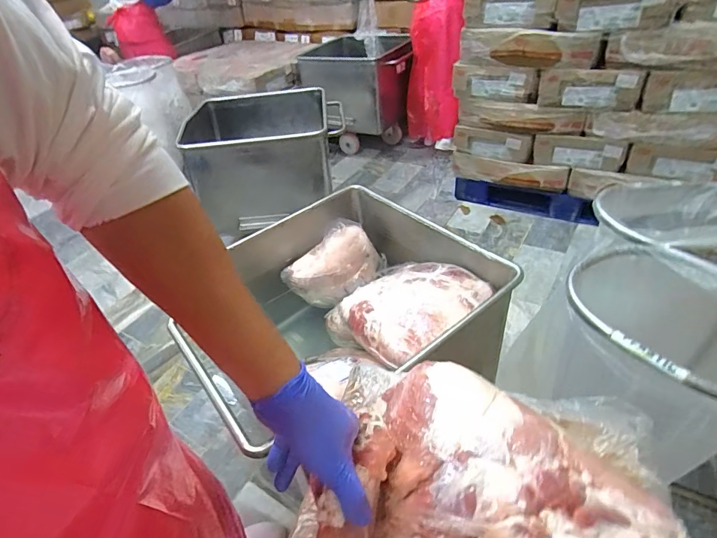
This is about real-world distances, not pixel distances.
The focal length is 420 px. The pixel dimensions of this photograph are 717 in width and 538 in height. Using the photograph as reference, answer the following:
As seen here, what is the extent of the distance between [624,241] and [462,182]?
1635 mm

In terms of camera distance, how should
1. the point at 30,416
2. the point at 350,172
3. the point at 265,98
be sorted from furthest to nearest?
the point at 350,172 → the point at 265,98 → the point at 30,416

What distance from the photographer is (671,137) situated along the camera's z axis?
1671 millimetres

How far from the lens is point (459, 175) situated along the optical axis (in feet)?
7.780

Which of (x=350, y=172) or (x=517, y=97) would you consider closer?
(x=517, y=97)

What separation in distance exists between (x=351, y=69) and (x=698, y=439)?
2.558 meters

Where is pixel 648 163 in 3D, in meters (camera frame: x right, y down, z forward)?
(1.165, -0.427, 1.786)

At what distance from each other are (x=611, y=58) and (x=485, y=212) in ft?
2.846

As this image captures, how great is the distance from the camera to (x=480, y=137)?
215.6 centimetres

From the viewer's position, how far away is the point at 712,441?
0.711 metres

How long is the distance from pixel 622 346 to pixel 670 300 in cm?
41.2

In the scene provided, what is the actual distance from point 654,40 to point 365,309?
143.1 cm

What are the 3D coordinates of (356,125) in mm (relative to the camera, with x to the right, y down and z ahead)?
(-19, -957, 2834)

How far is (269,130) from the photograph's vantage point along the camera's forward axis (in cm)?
233.0

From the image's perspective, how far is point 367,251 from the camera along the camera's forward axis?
1310 mm

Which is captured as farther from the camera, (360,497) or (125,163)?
(360,497)

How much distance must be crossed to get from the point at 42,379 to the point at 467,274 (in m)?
0.986

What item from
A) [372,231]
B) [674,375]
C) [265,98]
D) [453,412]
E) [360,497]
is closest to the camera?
[360,497]

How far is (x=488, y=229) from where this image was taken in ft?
7.180

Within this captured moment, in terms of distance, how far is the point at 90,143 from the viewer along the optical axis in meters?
0.291

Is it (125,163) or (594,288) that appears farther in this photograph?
(594,288)

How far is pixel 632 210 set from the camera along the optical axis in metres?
1.047

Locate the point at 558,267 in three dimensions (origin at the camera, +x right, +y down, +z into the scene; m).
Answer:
(0.882, -0.008, 1.940)
